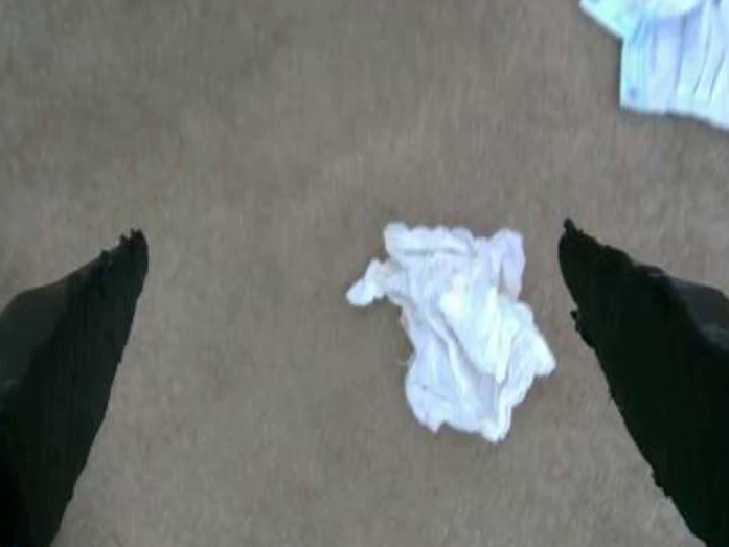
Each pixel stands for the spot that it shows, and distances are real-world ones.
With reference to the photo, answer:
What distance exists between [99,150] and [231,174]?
9.0 centimetres

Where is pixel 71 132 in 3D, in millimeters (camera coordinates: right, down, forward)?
(-197, -71, 321)

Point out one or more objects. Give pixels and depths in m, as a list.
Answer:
- crumpled white tissue (456, 342): 0.313 m

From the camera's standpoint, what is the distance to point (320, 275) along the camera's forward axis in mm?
326

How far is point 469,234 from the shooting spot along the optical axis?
0.318 meters

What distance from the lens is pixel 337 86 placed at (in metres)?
0.336

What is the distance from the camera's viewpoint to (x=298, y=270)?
1.066 feet

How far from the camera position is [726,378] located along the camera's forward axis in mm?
85

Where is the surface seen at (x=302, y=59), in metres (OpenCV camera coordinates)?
(-0.042, -0.108, 0.336)

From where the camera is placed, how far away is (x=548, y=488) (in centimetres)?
32.6

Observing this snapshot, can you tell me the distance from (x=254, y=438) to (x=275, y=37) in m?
0.199

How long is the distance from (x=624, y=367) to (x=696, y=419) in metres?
0.018

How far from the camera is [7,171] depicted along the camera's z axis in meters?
0.317

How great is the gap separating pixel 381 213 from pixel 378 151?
31 millimetres

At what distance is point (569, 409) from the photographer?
0.331m
